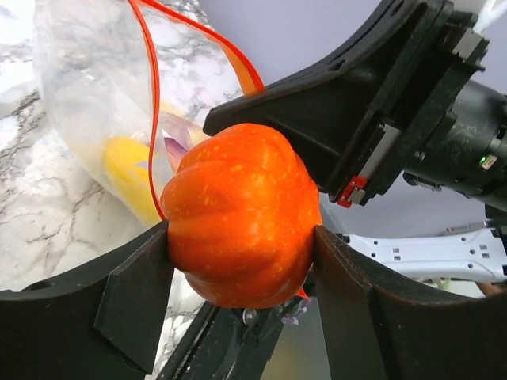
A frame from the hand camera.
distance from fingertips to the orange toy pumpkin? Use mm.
About 43 mm from the orange toy pumpkin.

